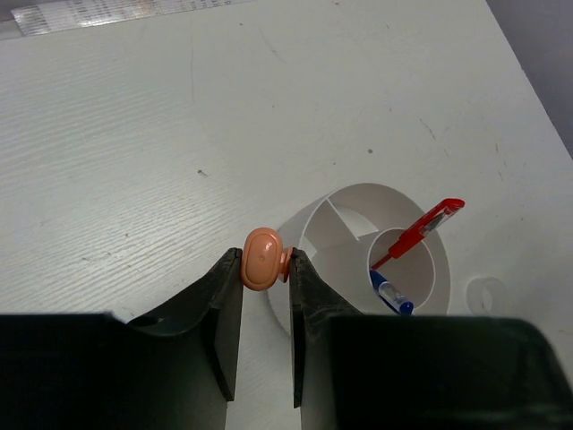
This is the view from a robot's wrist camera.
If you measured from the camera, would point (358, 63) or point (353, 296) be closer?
point (353, 296)
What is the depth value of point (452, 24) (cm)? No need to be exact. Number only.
55
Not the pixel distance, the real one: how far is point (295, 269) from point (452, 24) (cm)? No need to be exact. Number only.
60
